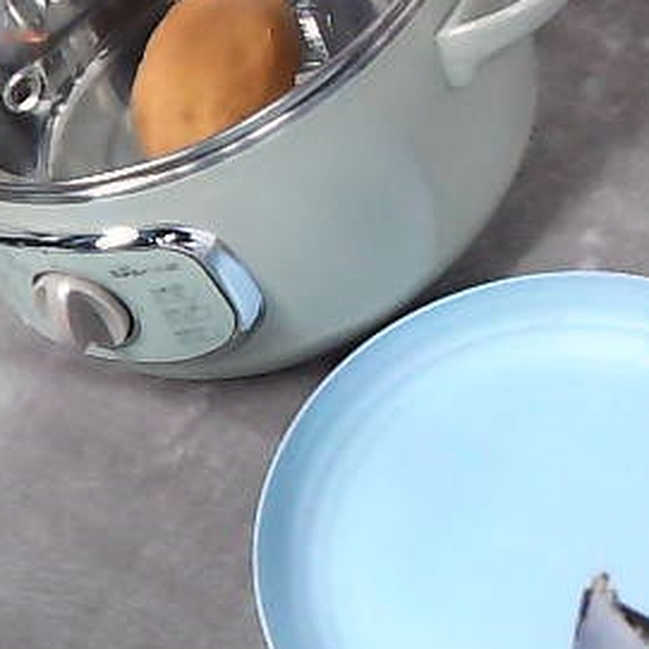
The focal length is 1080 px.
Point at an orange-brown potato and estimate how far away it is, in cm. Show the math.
Position in the image: (223, 53)
Edge pixels: (133, 96), (294, 16)
Apparent span = sqrt((294 - 133)^2 + (96 - 16)^2) = 180 px
True span ≈ 7.2 cm
Depth = focal length * true span / apparent span = 1080 * 7.2 / 180 = 43.2 cm
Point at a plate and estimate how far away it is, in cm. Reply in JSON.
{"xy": [537, 434], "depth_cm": 39.2}
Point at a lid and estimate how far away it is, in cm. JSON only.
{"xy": [10, 46], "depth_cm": 46.2}
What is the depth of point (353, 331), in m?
0.41
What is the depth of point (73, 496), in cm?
46.4
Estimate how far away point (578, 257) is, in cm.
42.8
